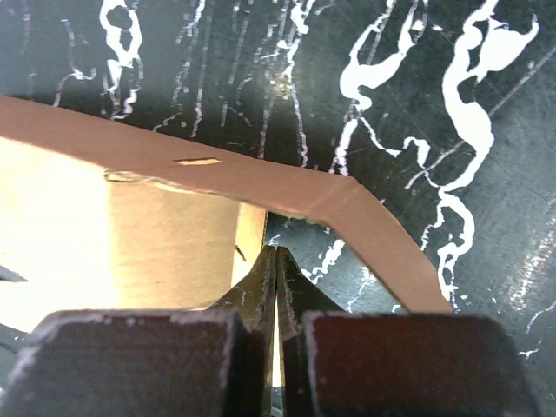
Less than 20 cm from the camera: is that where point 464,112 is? Yes.
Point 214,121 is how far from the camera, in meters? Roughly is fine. Approx. 0.17 m.
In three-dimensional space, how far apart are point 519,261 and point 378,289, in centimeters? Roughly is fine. Approx. 6 cm.
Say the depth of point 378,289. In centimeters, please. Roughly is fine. Approx. 17 cm.
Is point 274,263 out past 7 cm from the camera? Yes.
